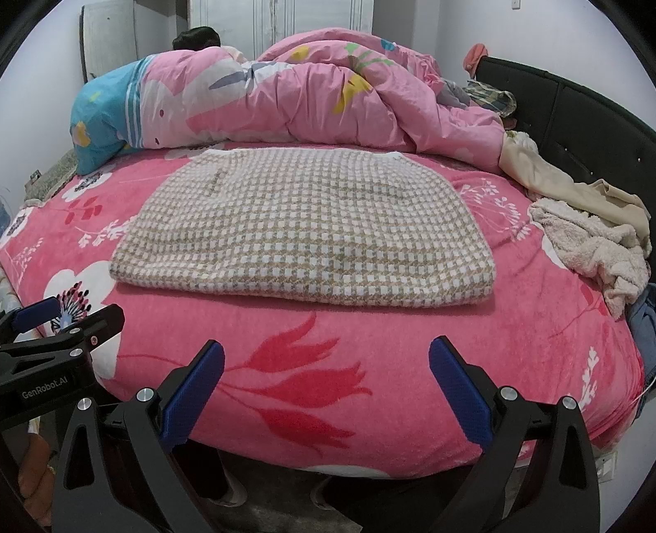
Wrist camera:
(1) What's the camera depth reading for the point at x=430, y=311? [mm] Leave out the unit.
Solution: 247
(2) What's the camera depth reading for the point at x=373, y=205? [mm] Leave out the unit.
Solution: 308
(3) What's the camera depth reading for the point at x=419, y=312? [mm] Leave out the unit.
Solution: 246
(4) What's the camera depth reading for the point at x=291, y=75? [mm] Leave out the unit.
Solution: 452
